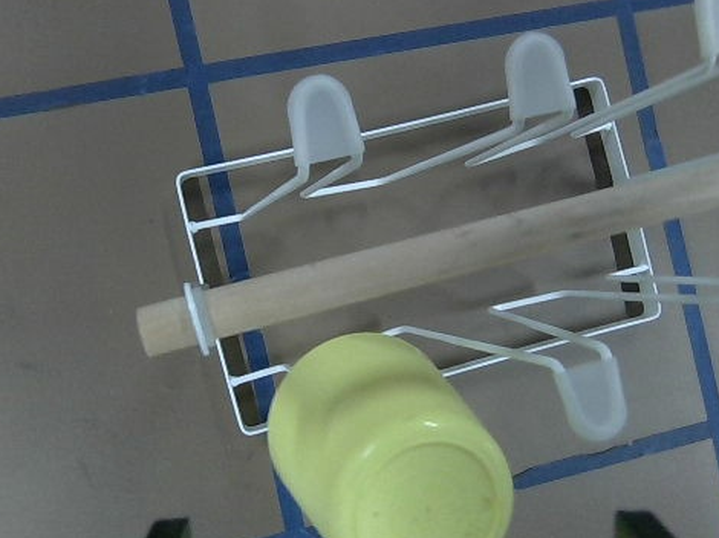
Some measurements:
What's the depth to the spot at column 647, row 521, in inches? About 5.4 in.
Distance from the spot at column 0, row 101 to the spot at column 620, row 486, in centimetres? My estimate is 37.4 cm.
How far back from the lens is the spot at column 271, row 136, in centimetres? The camera is 36.1 cm from the spot at column 271, row 136.
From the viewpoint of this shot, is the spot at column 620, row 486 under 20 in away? Yes.
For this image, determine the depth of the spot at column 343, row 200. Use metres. Somewhere near 0.365 m.
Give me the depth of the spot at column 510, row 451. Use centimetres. It's roughly 37.6 cm from the lens.
